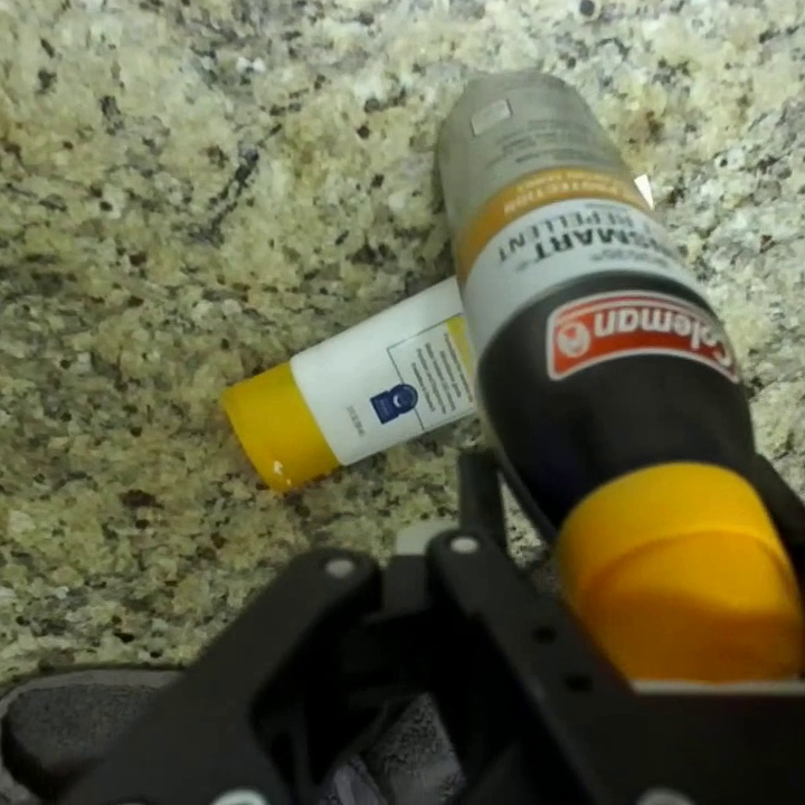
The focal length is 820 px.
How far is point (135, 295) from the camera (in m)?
0.274
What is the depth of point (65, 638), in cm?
33.2
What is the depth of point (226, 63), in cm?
24.7
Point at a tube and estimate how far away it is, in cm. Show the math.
Pixel: (376, 387)
Edges: (334, 336), (388, 447)
Apparent span = √((388 − 334)² + (447 − 336)²) = 123 px
True span ≈ 4.2 cm
Depth = focal length × true span / apparent span = 820 × 4.2 / 123 = 28.0 cm
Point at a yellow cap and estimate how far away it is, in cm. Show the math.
Pixel: (272, 420)
Edges: (251, 378), (303, 482)
Apparent span = √((303 − 251)² + (482 − 378)²) = 116 px
True span ≈ 3.9 cm
Depth = focal length × true span / apparent span = 820 × 3.9 / 116 = 27.6 cm
